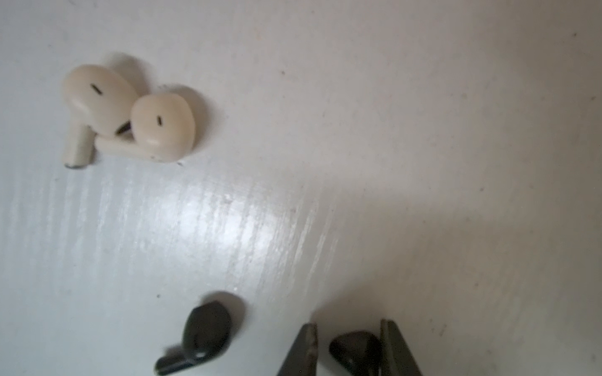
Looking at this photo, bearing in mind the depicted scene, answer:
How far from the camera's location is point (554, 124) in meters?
0.073

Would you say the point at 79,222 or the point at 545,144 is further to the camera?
the point at 79,222

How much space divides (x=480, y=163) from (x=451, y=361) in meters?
0.065

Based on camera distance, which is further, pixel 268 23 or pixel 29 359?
pixel 29 359

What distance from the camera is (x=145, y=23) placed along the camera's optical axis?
0.089 m

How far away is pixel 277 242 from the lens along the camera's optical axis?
96 mm

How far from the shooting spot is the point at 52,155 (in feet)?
0.333

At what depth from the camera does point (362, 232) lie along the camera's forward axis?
0.296ft

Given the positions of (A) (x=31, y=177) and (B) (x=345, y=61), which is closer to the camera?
(B) (x=345, y=61)

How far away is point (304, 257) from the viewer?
0.095 metres

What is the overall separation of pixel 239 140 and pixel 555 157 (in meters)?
0.098

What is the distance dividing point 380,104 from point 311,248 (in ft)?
0.159

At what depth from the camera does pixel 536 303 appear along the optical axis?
84 mm

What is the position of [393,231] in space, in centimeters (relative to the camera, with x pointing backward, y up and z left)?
(-8.8, -1.3, -3.0)

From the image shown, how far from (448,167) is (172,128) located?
0.080 m

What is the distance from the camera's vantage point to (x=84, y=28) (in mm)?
92

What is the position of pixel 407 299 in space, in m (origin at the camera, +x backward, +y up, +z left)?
(-0.092, -0.035, -0.036)

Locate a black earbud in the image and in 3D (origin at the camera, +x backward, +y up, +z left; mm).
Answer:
(358, 353), at (-93, -51, -20)
